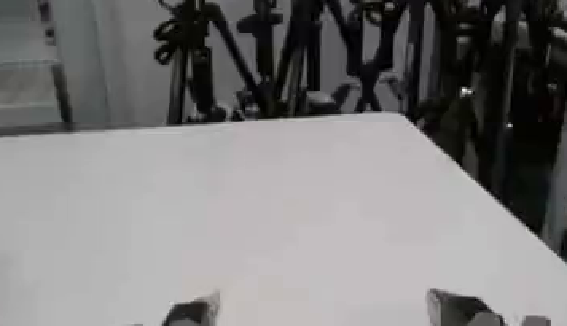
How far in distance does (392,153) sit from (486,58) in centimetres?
87.1

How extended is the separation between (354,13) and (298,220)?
0.981 m

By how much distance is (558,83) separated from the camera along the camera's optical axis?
125.7cm

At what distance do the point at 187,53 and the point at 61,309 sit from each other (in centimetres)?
79.8

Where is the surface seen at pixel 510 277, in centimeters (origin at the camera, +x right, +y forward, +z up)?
(15.8, 35.3, -8.0)

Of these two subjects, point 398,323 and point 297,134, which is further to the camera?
point 297,134

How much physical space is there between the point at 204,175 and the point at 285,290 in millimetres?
216

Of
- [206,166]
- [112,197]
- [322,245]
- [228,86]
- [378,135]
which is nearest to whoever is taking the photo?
[322,245]

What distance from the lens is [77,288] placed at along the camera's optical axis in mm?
364

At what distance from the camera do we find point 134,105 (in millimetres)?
1583

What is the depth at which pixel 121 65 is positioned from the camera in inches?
60.57

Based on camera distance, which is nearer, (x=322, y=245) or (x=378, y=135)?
(x=322, y=245)

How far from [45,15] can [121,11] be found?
67.2 cm

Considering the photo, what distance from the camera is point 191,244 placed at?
0.414 metres

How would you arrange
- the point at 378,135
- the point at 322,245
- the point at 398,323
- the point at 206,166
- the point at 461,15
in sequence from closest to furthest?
1. the point at 398,323
2. the point at 322,245
3. the point at 206,166
4. the point at 378,135
5. the point at 461,15

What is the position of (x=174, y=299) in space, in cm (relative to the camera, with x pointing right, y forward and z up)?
(-7.2, 34.7, -9.0)

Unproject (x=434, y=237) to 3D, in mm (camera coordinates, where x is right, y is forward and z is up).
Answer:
(118, 406, -59)

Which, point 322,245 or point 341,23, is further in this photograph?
point 341,23

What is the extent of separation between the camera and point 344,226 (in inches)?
16.87

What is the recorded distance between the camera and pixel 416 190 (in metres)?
0.489

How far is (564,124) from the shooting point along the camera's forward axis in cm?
132.4

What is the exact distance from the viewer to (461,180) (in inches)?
19.88

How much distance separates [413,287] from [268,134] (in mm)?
340
